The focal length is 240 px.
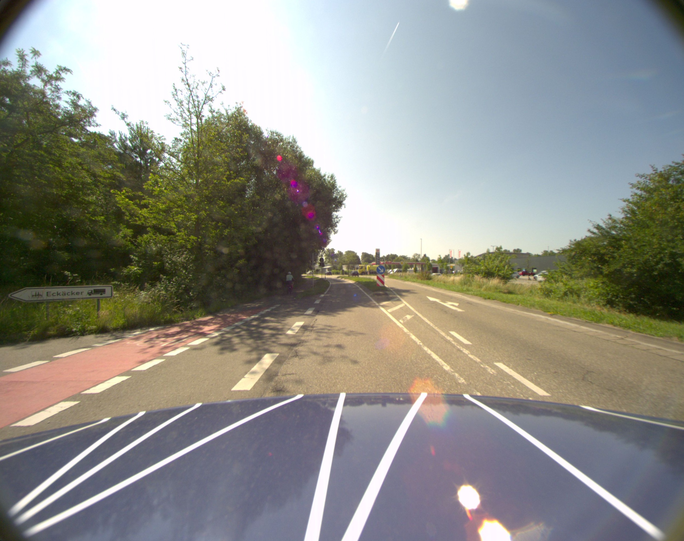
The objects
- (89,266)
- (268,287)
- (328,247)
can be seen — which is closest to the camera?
(89,266)

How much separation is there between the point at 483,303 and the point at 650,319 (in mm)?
4649

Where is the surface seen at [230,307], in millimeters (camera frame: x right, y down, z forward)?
(-5732, 1722, 12234)

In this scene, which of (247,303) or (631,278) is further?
(247,303)

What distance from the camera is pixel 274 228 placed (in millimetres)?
18632

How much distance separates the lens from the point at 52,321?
262 inches

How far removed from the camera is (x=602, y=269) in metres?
7.88

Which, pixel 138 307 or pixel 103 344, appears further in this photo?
pixel 138 307

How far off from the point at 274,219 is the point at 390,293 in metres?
9.88

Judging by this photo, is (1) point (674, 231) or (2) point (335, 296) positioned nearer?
(1) point (674, 231)

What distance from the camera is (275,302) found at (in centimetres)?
1396

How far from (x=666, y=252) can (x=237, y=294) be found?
18.4 metres

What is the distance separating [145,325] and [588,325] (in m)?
12.7

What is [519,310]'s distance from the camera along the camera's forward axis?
348 inches

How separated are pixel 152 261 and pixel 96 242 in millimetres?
4232

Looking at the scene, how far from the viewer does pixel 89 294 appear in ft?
24.1

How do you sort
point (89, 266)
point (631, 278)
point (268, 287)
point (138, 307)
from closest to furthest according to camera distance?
point (631, 278) < point (138, 307) < point (89, 266) < point (268, 287)

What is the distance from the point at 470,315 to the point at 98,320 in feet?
38.4

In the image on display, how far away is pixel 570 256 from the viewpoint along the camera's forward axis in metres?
8.10

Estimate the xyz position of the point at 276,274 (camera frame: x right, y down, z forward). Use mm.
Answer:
(-6347, 156, 22661)

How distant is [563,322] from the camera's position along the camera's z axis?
22.1ft

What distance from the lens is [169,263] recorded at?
38.5 feet

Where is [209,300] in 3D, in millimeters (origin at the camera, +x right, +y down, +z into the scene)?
(-6813, 1390, 12215)
